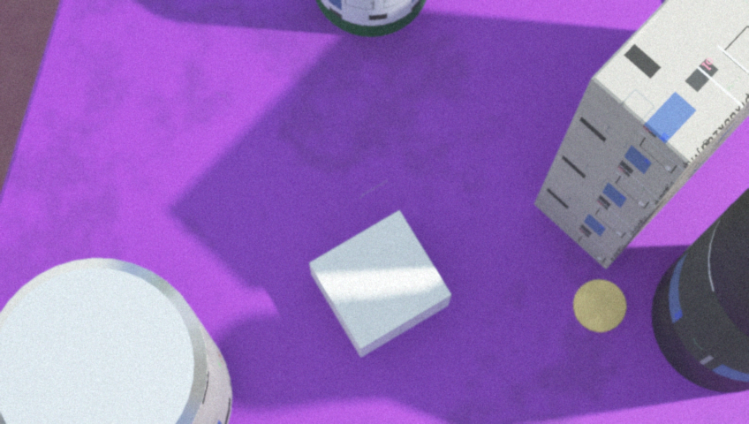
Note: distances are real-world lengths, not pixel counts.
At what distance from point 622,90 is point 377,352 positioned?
19.9cm

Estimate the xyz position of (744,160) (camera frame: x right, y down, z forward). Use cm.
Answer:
(14.9, -2.1, 67.3)

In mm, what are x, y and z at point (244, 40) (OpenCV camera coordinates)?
(-53, -70, 682)

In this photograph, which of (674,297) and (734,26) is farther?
(674,297)

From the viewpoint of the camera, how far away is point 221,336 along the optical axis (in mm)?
657

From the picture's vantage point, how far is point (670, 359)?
0.649m

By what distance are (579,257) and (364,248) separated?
0.295 ft

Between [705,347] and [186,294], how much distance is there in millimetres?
204

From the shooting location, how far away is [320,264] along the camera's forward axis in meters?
0.636

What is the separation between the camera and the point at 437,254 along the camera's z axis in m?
0.664

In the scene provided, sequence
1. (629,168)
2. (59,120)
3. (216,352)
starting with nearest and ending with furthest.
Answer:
1. (629,168)
2. (216,352)
3. (59,120)

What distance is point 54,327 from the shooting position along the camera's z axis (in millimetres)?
546

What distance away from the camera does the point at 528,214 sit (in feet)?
2.190

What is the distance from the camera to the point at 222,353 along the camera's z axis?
65.5 cm

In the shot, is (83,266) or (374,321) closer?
(83,266)

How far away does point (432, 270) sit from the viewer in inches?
25.03

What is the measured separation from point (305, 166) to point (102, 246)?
0.087m
